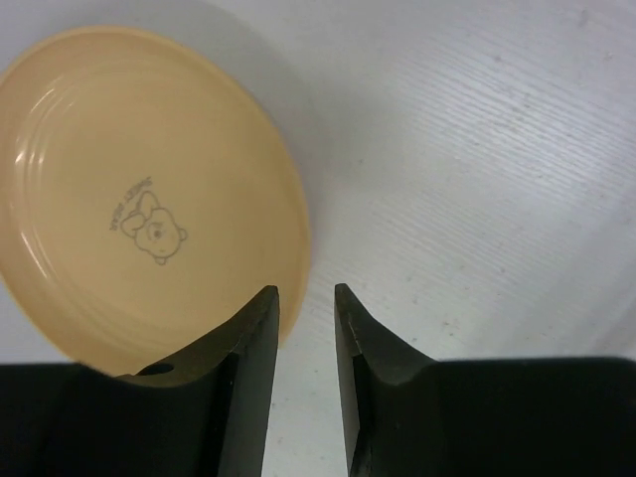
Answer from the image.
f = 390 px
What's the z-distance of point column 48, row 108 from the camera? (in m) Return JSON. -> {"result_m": 0.23}
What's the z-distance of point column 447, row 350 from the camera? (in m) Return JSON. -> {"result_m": 0.23}
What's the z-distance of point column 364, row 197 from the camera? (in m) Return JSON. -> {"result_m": 0.21}
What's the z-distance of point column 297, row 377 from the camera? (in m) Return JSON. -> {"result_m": 0.26}
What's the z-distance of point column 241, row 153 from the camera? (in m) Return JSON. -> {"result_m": 0.22}
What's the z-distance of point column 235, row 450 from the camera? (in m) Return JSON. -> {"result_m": 0.07}
